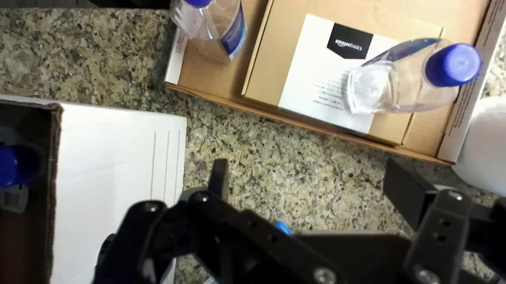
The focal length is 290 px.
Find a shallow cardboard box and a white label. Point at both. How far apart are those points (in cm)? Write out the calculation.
Shallow cardboard box: at (111, 149), depth ≈ 22.9 cm
White label: at (336, 46), depth ≈ 38.5 cm
Gap across the image ≈ 25.9 cm
Depth gap = 38.5 - 22.9 = 15.6 cm
Distance = √(gap across the image² + depth gap²) = √(25.9² + 15.6²) = 30.2 cm
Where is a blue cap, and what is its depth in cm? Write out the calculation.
Location: (454, 64)
Opposite edges: (448, 46), (458, 85)
Size in the image = √((458 - 448)² + (85 - 46)²) = 40 px
Actual size ≈ 3.0 cm
Distance = focal length · actual size / size in the image = 290 · 3.0 / 40 = 21.8 cm
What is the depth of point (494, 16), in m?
0.384
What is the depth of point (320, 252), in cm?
8.7
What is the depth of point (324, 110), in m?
0.392
